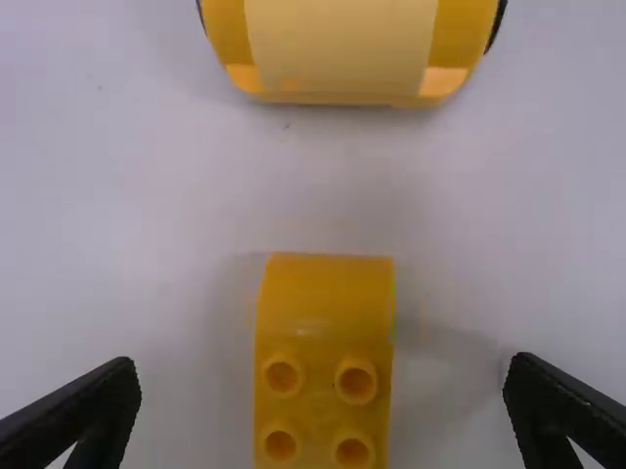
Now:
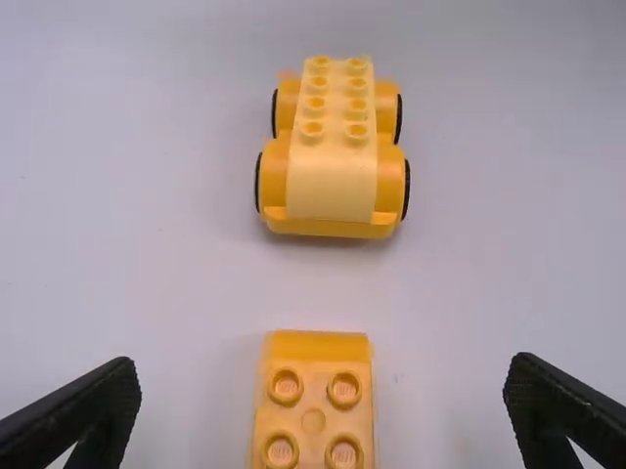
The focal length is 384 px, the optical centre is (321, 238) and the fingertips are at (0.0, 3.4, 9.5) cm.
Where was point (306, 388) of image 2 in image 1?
[309, 374]
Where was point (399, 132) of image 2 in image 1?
out of view
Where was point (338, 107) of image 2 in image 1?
out of view
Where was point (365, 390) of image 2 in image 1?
[377, 381]
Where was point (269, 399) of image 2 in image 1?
[268, 383]
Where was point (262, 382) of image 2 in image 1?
[259, 360]
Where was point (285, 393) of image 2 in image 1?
[285, 377]
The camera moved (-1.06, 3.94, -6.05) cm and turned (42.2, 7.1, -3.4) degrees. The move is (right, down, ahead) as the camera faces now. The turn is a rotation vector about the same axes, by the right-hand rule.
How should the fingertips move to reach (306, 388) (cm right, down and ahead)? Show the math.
Same point in image 1: (309, 374)
Lens distortion: small
Without the rotation = (309, 374) rotated by (-42.2, -7.1, 3.4) degrees = (190, 959)
Shift in y = 959 - 388 = 571 px
Pixels from centre = 959 - 238 = 721 px
Depth = (focal length · move down - pixels from centre · move ahead) / shift = (384 · 3.94 - 721 · (-6.05)) / 571 = (1512.96 - (-4362.05)) / 571 = 5875.01 / 571 = 10.3 cm
Right of the camera = (x - centre x) · depth / focal length = (306 - 321) · 10.3 / 384 = -0.4 cm
Down from the camera = (y - centre y) · depth / focal length = (388 - 238) · 10.3 / 384 = 4.0 cm
Offset = (right, down, depth) - fingertips = (-0.4, 4.0, 10.3) - (0.0, 3.4, 9.5) = (-0.4, 0.6, 0.8) cm
If I closed now, would that point be between the fingertips? yes
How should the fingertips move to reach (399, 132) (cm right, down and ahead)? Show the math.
Same point in image 1: out of view, so can't triangulate
Depth by eye ≈ 18.9 cm
Right of the camera = (x - centre x) · depth / focal length = (399 - 321) · 18.9 / 384 = 3.8 cm
Down from the camera = (y - centre y) · depth / focal length = (132 - 238) · 18.9 / 384 = -5.2 cm
Offset = (right, down, depth) - fingertips = (3.8, -5.2, 18.9) - (0.0, 3.4, 9.5) = (3.8, -8.6, 9.4) cm
If I closed now, would that point be between the fingertips? no
